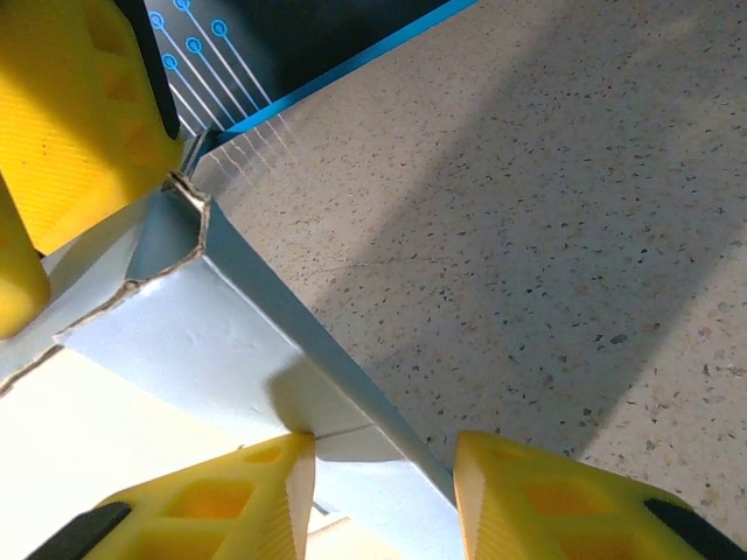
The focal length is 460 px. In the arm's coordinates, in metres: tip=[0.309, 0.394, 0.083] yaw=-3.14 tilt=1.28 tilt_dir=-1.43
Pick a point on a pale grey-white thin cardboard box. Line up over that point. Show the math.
Pale grey-white thin cardboard box: pixel (199, 338)
Going straight down, the gripper lands at: (382, 454)
Gap right in the picture: about -0.009 m
Gap up in the picture: about 0.001 m
Picture right, in the arm's axes = (cos(yaw), sin(yaw)) = (cos(-3.14), sin(-3.14)) = (-1.000, -0.002)
Picture up, in the arm's axes = (-sin(yaw), cos(yaw)) = (0.002, -1.000)
Move = gap right * picture right + gap up * picture up = -0.009 * (-1.000, -0.002) + 0.001 * (0.002, -1.000) = (0.009, -0.001) m
Target = tip + move = (0.309, 0.394) + (0.009, -0.001) = (0.318, 0.393) m
Distance to move = sqrt(0.009^2 + (-0.001)^2) = 0.009 m
Lined up before moving (within 0.02 m)? 0.009 < 0.02, so yes
